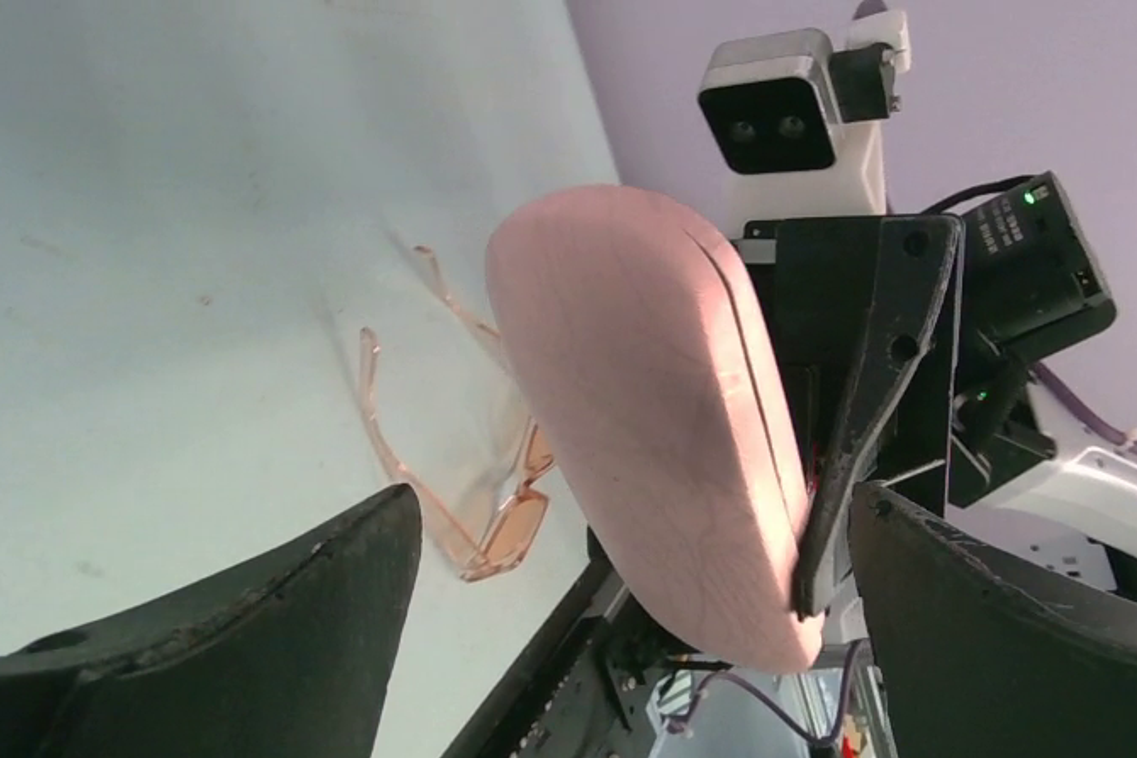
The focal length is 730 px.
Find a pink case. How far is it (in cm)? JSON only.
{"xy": [618, 284], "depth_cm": 14.1}
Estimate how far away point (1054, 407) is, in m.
0.381
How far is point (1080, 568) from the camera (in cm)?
47.7
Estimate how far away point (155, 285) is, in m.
0.284
